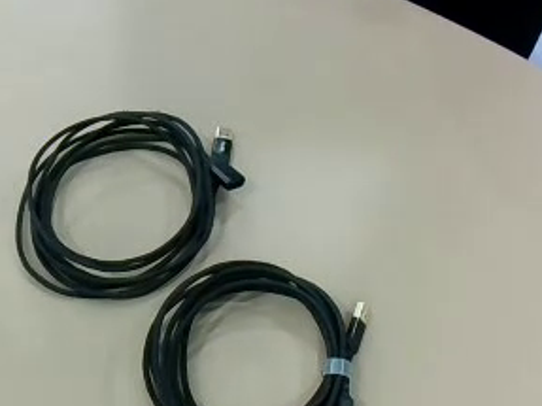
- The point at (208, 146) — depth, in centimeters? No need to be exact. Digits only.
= 54
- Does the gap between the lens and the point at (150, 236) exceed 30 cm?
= yes
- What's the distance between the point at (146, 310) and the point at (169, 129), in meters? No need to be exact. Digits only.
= 0.15
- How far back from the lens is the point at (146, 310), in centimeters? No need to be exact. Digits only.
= 47
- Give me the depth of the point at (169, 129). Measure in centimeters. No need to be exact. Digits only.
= 53
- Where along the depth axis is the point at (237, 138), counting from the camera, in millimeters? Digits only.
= 544
